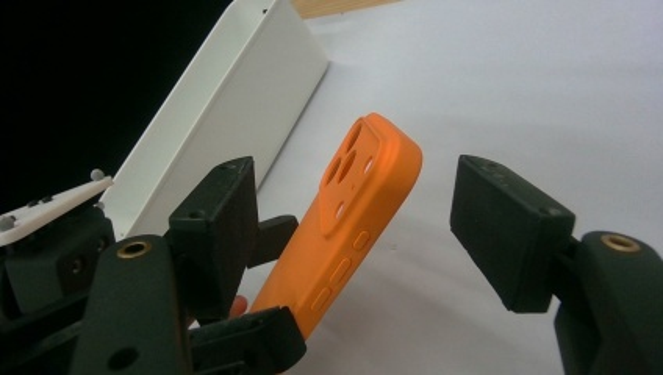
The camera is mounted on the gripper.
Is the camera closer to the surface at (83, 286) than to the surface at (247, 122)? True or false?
True

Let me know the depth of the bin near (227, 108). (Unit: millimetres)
About 306 millimetres

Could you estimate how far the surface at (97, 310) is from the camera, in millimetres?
About 58 millimetres

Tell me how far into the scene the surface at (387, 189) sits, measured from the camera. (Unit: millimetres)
About 110 millimetres

